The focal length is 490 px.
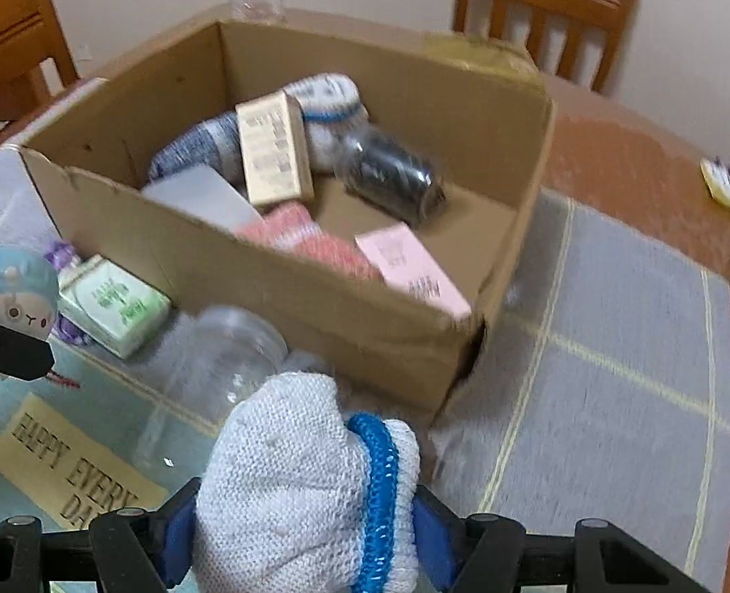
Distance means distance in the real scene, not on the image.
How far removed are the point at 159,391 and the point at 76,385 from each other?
56mm

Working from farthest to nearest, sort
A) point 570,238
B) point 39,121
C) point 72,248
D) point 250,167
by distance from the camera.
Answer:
point 39,121
point 570,238
point 250,167
point 72,248

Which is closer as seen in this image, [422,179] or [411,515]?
[411,515]

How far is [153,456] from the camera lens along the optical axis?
0.242 metres

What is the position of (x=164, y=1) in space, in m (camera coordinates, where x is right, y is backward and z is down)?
(-0.594, -1.306, -0.973)

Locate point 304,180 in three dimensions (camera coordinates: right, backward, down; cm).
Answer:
(-4.1, -34.7, -8.2)

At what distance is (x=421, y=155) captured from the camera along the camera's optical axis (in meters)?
0.364

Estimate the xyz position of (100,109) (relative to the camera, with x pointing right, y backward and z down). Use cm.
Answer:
(-17.9, -29.9, -13.9)

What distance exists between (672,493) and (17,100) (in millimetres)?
951

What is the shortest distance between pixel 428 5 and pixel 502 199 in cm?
90.2

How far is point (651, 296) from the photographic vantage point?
35.2 centimetres

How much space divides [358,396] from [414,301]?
0.075 meters

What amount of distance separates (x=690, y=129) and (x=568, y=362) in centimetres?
102.2

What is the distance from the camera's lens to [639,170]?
1.557 ft

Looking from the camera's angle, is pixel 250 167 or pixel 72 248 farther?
pixel 250 167

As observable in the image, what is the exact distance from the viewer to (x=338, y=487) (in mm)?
112

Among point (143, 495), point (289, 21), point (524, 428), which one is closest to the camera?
point (143, 495)

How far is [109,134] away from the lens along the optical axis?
0.317 meters

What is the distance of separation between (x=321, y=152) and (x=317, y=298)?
0.194 m

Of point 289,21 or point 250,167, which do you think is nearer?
point 250,167

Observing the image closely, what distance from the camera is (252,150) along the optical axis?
33.9cm

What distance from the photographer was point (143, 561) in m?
0.067

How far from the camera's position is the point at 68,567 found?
0.072 metres
